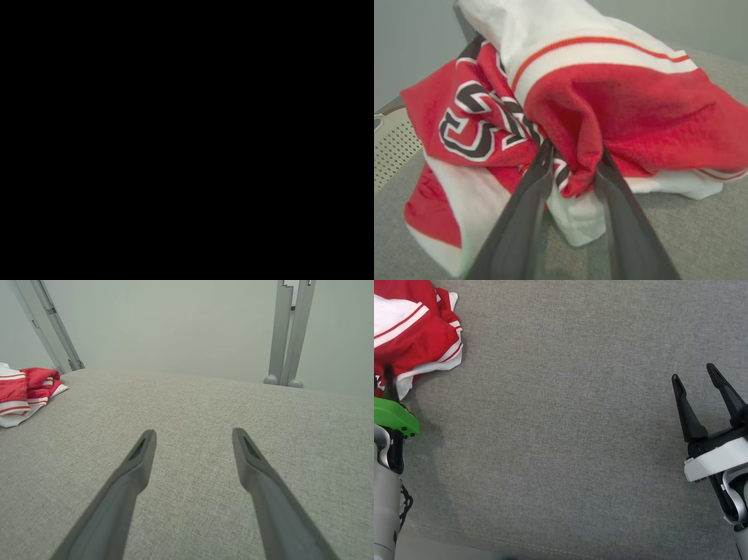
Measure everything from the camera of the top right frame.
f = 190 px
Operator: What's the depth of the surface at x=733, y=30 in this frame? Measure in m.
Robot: about 0.42 metres
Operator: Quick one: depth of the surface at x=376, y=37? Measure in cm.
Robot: about 46 centimetres
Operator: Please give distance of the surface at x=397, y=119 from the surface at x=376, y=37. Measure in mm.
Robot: about 215 millimetres
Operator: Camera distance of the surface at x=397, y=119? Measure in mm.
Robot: about 475 millimetres
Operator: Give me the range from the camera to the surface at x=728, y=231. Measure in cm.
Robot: about 11 centimetres
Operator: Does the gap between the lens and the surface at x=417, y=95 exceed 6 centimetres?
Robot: yes
